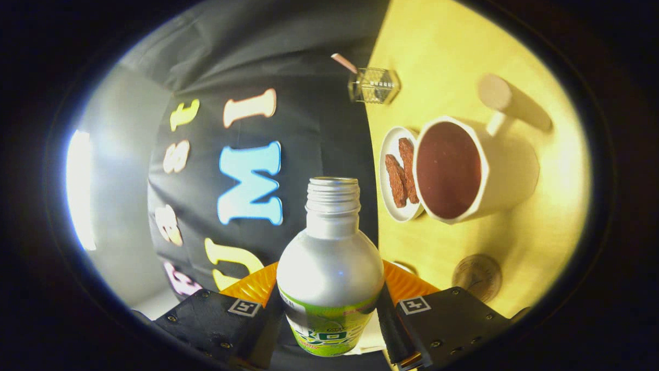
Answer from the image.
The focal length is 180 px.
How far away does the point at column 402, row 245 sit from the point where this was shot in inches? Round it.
~15in
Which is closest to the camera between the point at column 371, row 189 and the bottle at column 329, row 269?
the bottle at column 329, row 269
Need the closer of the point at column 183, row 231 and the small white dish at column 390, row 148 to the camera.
the small white dish at column 390, row 148
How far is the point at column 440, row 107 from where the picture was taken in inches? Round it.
~9in
